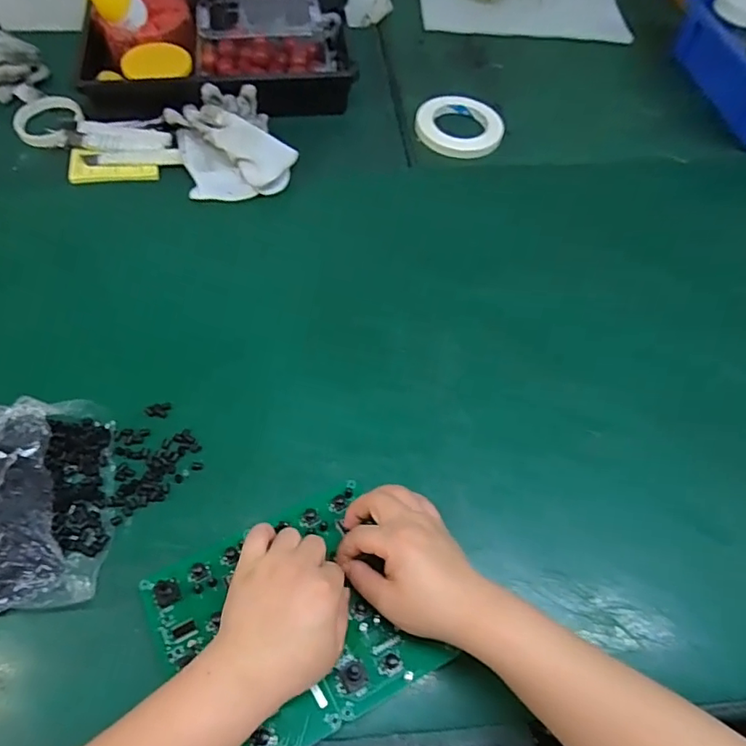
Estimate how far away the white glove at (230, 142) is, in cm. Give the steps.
Opposite edges: (178, 153), (298, 153)
Real size ~ 15.2 cm
Size in pixels = 298 - 178 = 120 px
Focal length ~ 540 px
Depth = focal length * real size / size in pixels = 540 * 15.2 / 120 = 68.4 cm
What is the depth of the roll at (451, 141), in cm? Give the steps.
Opposite edges: (414, 127), (505, 127)
Real size ~ 12.5 cm
Size in pixels = 505 - 414 = 91 px
Depth = focal length * real size / size in pixels = 540 * 12.5 / 91 = 74.2 cm
